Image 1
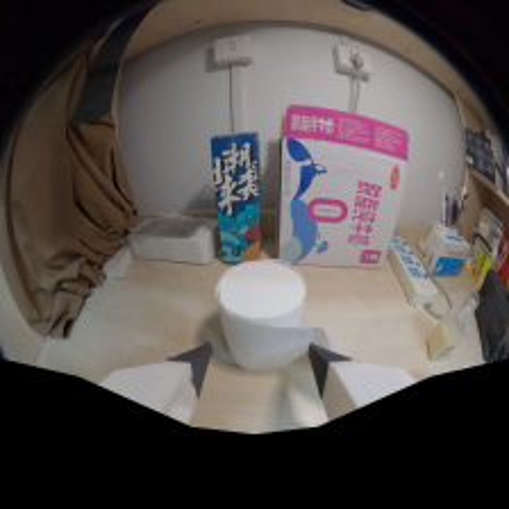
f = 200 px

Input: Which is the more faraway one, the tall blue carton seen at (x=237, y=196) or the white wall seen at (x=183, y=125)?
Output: the white wall
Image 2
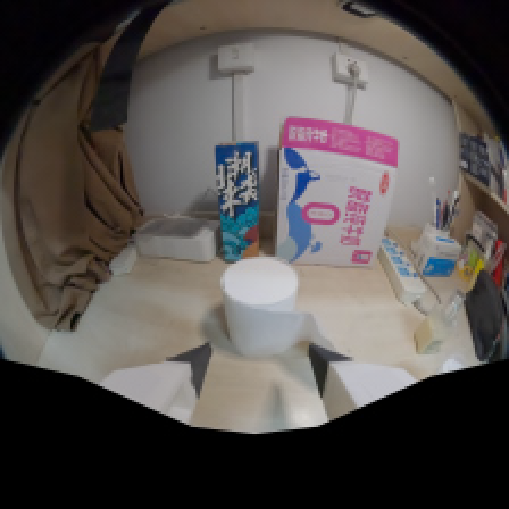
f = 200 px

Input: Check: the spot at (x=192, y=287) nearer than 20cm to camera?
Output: no
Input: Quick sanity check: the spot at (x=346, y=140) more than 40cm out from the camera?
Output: no
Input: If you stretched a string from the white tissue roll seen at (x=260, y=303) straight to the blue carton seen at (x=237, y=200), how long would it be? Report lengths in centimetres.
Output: about 21.2cm
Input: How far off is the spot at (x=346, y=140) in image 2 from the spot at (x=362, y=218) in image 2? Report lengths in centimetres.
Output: about 15.0cm
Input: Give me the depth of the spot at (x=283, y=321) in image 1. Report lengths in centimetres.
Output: about 15.3cm
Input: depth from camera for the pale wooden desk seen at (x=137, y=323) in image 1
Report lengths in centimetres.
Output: about 25.9cm
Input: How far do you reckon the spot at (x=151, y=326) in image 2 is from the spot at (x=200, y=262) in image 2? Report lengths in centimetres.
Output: about 18.1cm
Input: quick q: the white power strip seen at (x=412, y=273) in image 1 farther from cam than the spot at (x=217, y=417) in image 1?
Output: yes
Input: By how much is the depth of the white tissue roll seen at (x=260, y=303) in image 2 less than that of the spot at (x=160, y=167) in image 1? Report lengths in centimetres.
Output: 28.1cm
